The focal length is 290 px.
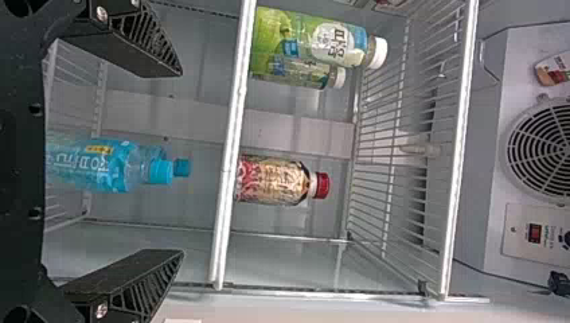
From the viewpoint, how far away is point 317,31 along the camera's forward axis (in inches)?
13.93

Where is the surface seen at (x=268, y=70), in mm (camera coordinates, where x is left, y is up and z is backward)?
(37, 154, -503)

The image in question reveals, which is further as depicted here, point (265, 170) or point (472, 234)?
point (472, 234)

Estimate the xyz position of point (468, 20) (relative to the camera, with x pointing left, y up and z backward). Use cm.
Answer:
(-22.5, 17.5, -36.3)

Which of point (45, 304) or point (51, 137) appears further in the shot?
point (51, 137)

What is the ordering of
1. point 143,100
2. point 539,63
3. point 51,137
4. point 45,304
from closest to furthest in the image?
point 45,304
point 51,137
point 539,63
point 143,100

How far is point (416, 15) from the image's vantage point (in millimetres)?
521

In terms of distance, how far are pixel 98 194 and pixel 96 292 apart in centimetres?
60.0

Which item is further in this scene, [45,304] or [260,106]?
[260,106]

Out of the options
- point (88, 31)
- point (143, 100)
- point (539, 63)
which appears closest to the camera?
point (88, 31)

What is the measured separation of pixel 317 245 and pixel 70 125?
56.6cm

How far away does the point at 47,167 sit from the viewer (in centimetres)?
31.7

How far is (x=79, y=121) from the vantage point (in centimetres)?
59.1

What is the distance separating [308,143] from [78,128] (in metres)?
0.483

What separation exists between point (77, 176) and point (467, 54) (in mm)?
483

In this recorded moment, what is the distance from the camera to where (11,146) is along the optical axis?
0.068 meters

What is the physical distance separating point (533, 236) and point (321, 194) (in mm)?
405

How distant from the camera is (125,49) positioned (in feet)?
0.457

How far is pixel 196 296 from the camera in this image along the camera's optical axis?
13.13 inches

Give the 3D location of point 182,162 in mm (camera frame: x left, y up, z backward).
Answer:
(180, -3, -490)

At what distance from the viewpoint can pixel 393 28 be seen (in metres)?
0.586

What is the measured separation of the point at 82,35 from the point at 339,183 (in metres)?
0.634

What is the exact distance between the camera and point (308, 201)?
0.700m
